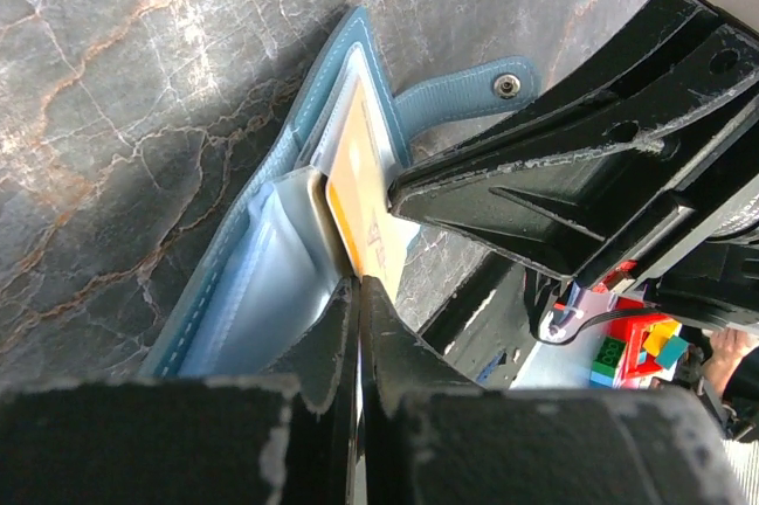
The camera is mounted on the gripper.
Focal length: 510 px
(1) From the jaws, how far left or right is the orange-yellow credit card? Reply in plain English.
Solution: Looks like 0.1 cm left.
(2) From the jaws, how far left or right is the wallet? Reply in plain English.
Solution: Looks like 2.4 cm left.
(3) Looking down the gripper's axis, how far ahead of the tips is the orange-yellow credit card? Reply in plain English.
Solution: That'd be 2.9 cm.
